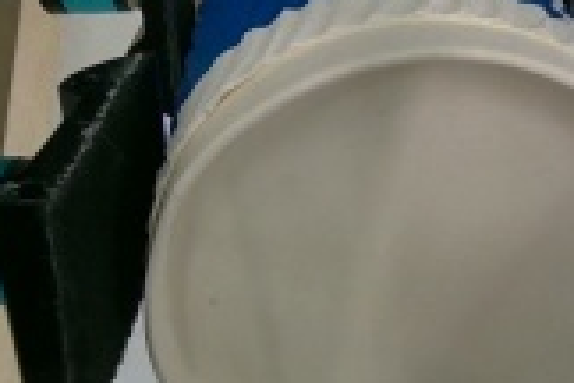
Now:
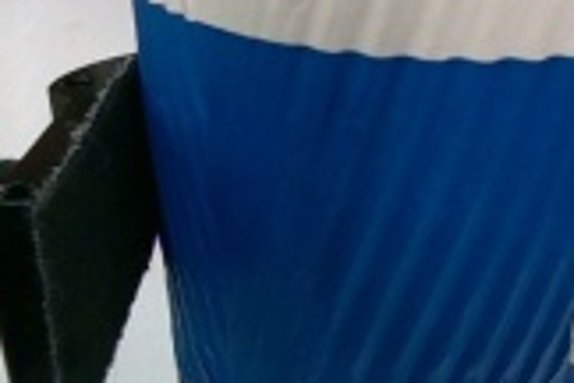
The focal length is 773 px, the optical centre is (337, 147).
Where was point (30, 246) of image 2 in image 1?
on the gripper
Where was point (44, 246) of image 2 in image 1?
on the gripper
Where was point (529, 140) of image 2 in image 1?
moved
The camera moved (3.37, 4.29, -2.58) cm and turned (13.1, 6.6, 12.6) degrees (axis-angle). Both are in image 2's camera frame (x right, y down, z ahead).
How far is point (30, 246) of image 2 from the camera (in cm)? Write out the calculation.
Match in image 1: it moves with the camera, so can't triangulate
Estimated depth ≈ 6.8 cm
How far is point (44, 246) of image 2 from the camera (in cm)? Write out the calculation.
Match in image 1: it moves with the camera, so can't triangulate
Estimated depth ≈ 6.9 cm
